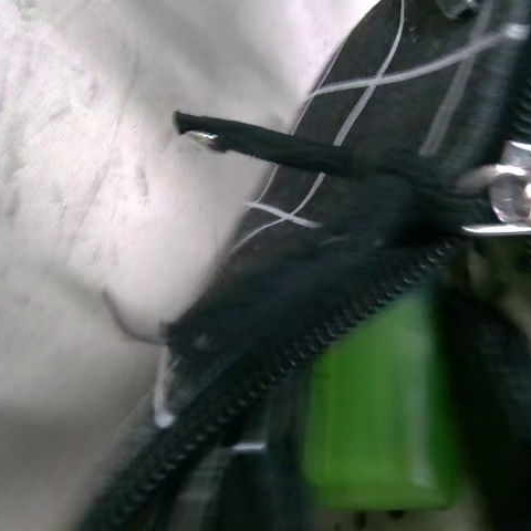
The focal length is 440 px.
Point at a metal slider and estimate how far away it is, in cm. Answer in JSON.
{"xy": [524, 185], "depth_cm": 5.8}
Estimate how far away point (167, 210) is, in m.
0.173
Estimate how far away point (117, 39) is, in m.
0.153
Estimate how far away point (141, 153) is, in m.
0.163
